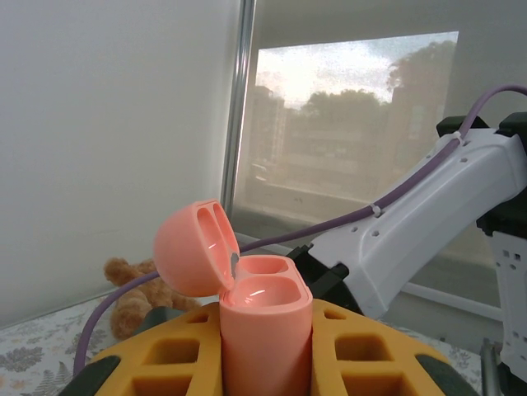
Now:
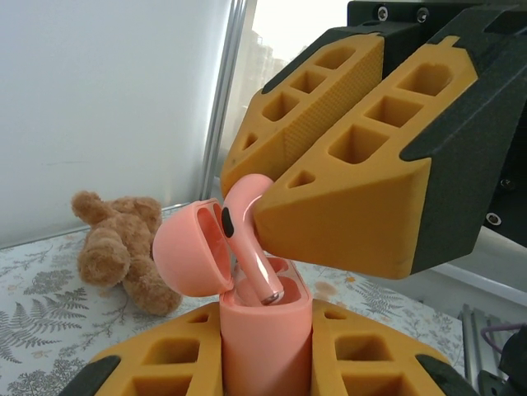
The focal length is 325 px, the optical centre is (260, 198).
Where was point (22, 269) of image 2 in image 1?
[63, 331]
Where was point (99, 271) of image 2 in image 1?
[128, 327]
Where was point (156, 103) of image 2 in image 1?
[172, 173]
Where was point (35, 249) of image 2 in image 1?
[74, 313]
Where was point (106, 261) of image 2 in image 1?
[134, 318]
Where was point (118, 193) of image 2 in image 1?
[144, 256]
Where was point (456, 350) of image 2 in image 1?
[473, 383]
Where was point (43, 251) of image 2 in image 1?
[80, 314]
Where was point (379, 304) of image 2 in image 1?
hidden
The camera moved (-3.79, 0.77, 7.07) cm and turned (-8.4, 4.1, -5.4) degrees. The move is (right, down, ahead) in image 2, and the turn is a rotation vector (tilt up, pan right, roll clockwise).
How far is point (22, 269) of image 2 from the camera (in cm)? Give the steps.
Same point in image 1: (63, 331)
Lens distortion: small
Without the rotation = (63, 331) rotated by (8.4, -4.1, 5.4) degrees = (30, 263)
Parallax in x = 30 - 22 = 8 px, too small to triangulate
Estimated depth ≈ 49.9 cm
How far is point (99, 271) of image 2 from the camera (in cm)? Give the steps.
Same point in image 1: (128, 327)
Lens distortion: small
Without the rotation = (128, 327) rotated by (8.4, -4.1, 5.4) degrees = (97, 264)
Parallax in y = 264 - 271 = -7 px, too small to triangulate
Estimated depth ≈ 39.8 cm
